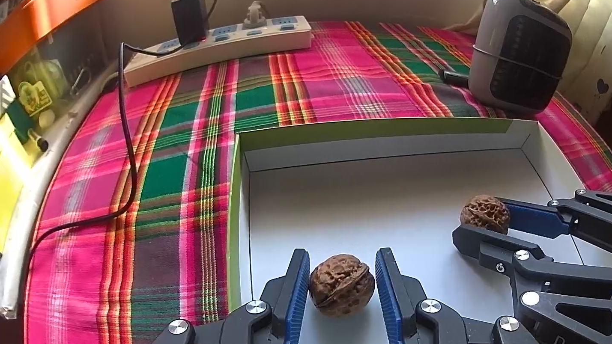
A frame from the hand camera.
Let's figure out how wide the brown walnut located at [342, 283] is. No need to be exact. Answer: 0.03 metres
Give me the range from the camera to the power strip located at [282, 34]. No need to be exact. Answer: 0.27 metres
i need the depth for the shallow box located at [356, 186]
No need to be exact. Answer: 0.17 metres
